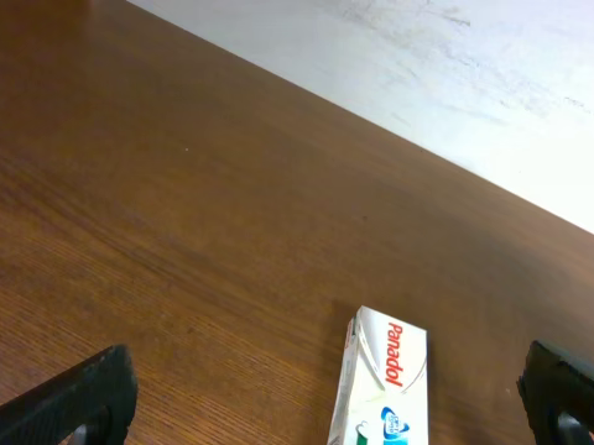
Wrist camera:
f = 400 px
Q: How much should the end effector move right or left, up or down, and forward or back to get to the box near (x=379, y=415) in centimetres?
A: right: 2.6, down: 12.2 and forward: 8.2
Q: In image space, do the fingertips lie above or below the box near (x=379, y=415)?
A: above
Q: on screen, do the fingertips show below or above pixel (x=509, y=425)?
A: above
